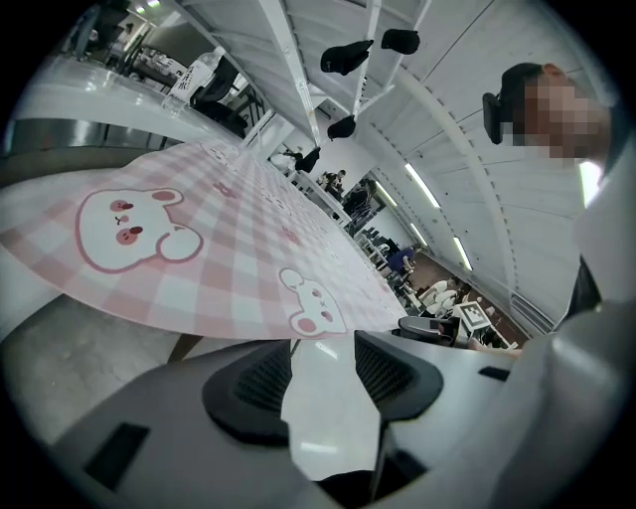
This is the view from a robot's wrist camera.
larger camera distance the spot at pixel (334, 322) or the spot at pixel (214, 175)	spot at pixel (214, 175)
larger camera distance the spot at pixel (452, 225) or the tablecloth at (220, 259)	spot at pixel (452, 225)
larger camera distance the spot at pixel (217, 148) or the spot at pixel (372, 164)	spot at pixel (372, 164)
larger camera distance the spot at pixel (294, 258) or the spot at pixel (230, 268)	spot at pixel (294, 258)
straight-line distance the tablecloth at (220, 259) to the spot at pixel (230, 268) (centimetres)	1
